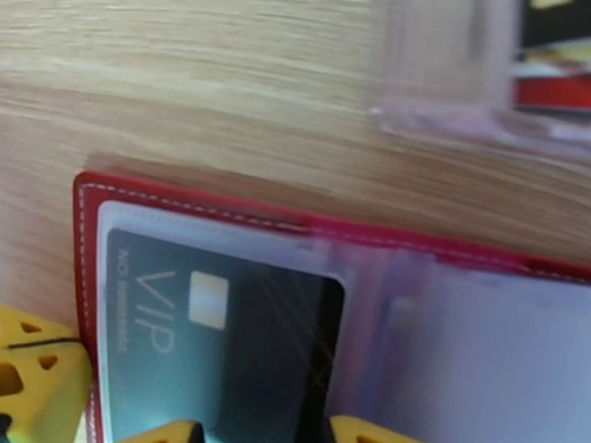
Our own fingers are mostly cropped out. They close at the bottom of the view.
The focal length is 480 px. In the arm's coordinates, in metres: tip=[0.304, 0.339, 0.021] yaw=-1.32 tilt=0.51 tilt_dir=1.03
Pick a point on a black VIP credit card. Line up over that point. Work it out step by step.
Black VIP credit card: pixel (222, 342)
Going straight down, the gripper lands at: (276, 422)
Error right in the picture ≈ -0.012 m
Error up in the picture ≈ 0.018 m
Picture right, in the arm's axes = (cos(yaw), sin(yaw)) = (cos(-1.32), sin(-1.32)) = (0.248, -0.969)
Picture up, in the arm's axes = (-sin(yaw), cos(yaw)) = (0.969, 0.248)
Move = error right × picture right + error up × picture up = -0.012 × (0.248, -0.969) + 0.018 × (0.969, 0.248) = (0.014, 0.016) m
New position = tip + move = (0.304, 0.339) + (0.014, 0.016) = (0.318, 0.355) m
Length of the move = √(0.014² + 0.016²) = 0.021 m
Lined up already (within 0.02 m)? 0.021 ≥ 0.02, so no
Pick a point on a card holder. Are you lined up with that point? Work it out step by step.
Card holder: pixel (516, 360)
Going straight down, the gripper lands at: (276, 422)
Error right in the picture ≈ 0.050 m
Error up in the picture ≈ 0.017 m
Picture right, in the arm's axes = (cos(yaw), sin(yaw)) = (cos(-1.32), sin(-1.32)) = (0.248, -0.969)
Picture up, in the arm's axes = (-sin(yaw), cos(yaw)) = (0.969, 0.248)
Move = error right × picture right + error up × picture up = 0.050 × (0.248, -0.969) + 0.017 × (0.969, 0.248) = (0.029, -0.044) m
New position = tip + move = (0.304, 0.339) + (0.029, -0.044) = (0.333, 0.295) m
Length of the move = √(0.029² + (-0.044)²) = 0.053 m
Lined up (within 0.02 m)? 0.053 ≥ 0.02, so no
